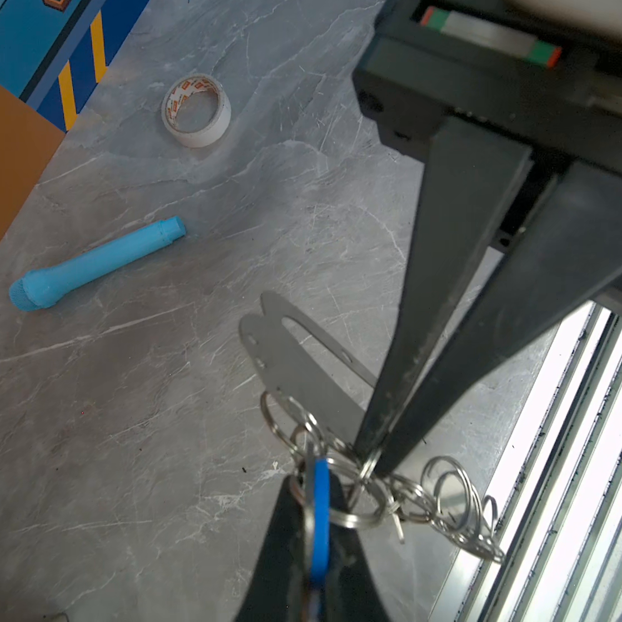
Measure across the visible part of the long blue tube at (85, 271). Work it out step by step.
Real size ~ 23.2 cm
Edges: (11, 300), (185, 232)
Size in pixels = sqrt((185 - 11)**2 + (300 - 232)**2) = 187 px
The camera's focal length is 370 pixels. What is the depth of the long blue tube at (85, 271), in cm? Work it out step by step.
Depth = focal length * real size / size in pixels = 370 * 23.2 / 187 = 45.9 cm
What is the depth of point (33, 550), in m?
0.447
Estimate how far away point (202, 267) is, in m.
0.481
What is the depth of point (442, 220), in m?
0.082
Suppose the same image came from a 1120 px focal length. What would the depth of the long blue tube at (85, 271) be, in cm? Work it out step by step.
Depth = focal length * real size / size in pixels = 1120 * 23.2 / 187 = 139.0 cm
